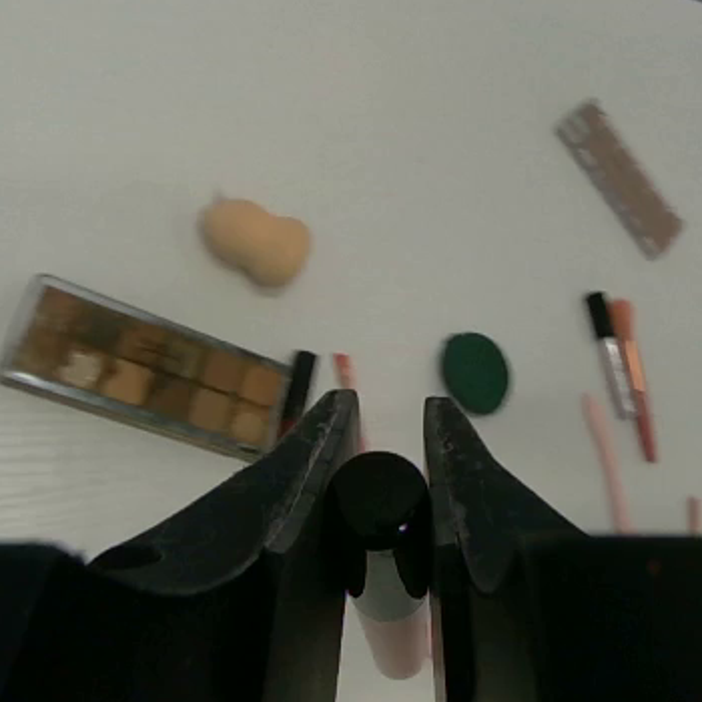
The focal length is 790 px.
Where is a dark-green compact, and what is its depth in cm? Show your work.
Pixel: (474, 372)
Edge pixels: (474, 331), (474, 416)
Span in the image = 416 - 331 = 85 px
Physical span: about 5.2 cm
Depth = focal length * physical span / span in the image = 790 * 5.2 / 85 = 48.3 cm
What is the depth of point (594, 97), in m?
0.630
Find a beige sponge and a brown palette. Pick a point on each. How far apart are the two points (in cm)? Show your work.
Beige sponge: at (255, 239), depth: about 39.4 cm
Brown palette: at (149, 366), depth: about 37.1 cm
Difference in the image plane: about 7.7 cm
Depth difference = 39.4 - 37.1 = 2.3 cm
Straight-line distance = sqrt(difference in the image plane^2 + depth difference^2) = sqrt(7.7^2 + 2.3^2) = 8.0 cm
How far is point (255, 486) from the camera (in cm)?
9.7
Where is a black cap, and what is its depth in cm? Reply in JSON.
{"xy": [382, 500], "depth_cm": 10.9}
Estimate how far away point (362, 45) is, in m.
0.511
